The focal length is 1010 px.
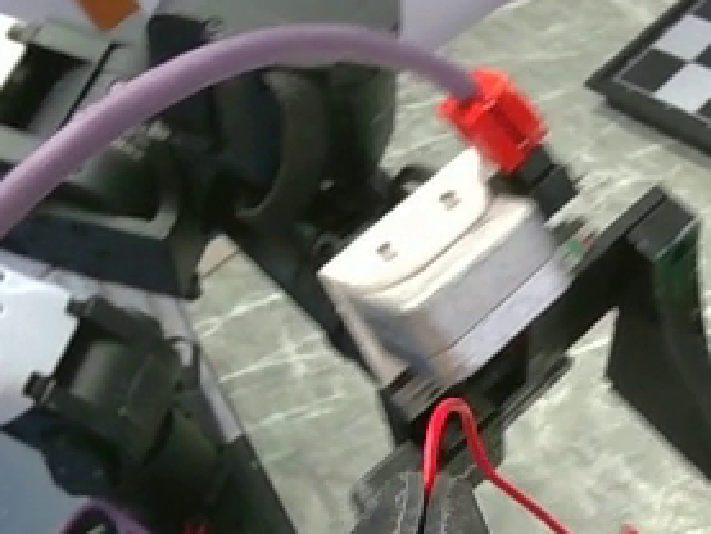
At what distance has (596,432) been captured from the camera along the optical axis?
527 millimetres

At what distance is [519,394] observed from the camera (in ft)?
1.054

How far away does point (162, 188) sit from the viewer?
33.6 centimetres

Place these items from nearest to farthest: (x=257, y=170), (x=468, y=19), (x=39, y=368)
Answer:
(x=257, y=170), (x=39, y=368), (x=468, y=19)

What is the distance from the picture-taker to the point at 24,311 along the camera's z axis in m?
0.507

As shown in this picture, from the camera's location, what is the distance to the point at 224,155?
0.319m

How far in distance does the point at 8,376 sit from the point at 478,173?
1.068ft

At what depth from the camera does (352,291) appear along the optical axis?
9.82 inches

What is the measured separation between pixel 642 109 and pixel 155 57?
1.403 ft

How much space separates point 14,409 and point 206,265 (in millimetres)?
269

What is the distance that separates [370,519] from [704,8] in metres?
0.644

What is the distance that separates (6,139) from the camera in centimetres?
33.8

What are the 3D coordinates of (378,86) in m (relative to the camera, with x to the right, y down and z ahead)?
(0.007, -0.050, 0.291)

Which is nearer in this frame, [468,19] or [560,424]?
[560,424]

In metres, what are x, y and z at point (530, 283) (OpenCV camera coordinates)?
(0.042, 0.004, 0.242)

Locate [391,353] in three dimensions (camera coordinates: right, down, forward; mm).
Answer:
(10, 23, 272)

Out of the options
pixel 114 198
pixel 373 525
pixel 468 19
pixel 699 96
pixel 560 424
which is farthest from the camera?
pixel 468 19

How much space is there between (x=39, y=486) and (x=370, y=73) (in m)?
0.492

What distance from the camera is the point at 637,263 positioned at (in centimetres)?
29.2

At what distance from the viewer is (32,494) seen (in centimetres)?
67.9

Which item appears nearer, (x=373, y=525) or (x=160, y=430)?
(x=373, y=525)

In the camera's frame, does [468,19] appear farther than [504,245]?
Yes

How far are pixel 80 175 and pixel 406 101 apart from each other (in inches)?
19.25
